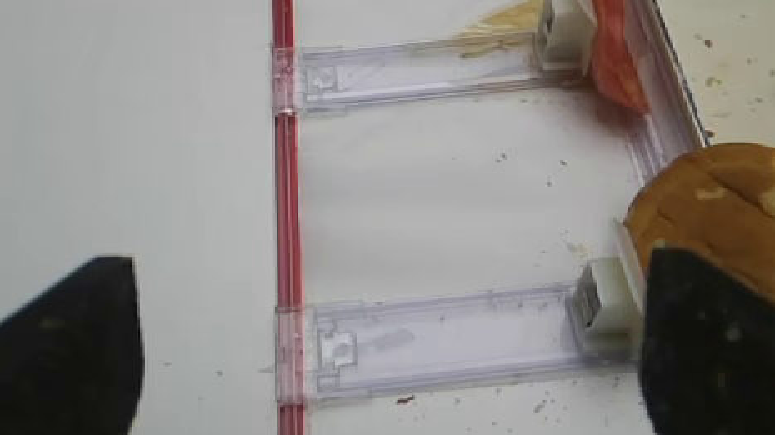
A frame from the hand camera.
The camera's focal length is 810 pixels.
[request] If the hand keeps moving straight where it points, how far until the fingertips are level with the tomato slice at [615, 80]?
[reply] Approx. 23.7cm
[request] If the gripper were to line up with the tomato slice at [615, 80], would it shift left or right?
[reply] Right
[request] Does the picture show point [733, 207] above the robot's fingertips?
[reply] Yes
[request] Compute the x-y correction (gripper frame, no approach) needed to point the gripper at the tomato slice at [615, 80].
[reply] Right by 10.2cm; down by 4.5cm
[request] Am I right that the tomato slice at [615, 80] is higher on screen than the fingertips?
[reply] Yes
